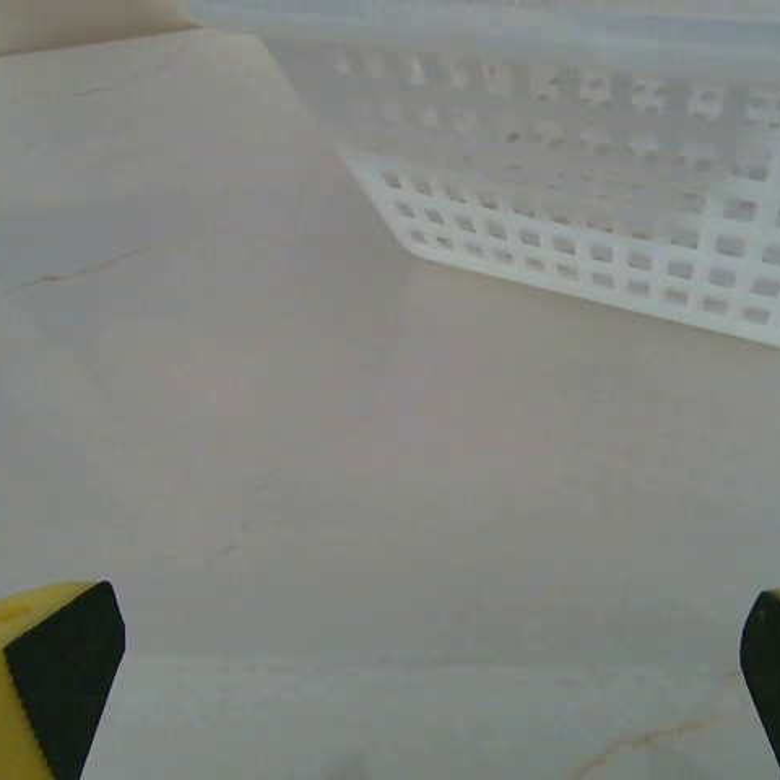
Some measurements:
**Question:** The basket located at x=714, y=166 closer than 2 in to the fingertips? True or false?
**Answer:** False.

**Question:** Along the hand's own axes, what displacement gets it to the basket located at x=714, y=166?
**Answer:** Right by 2.3 in, up by 2.1 in, forward by 2.8 in.

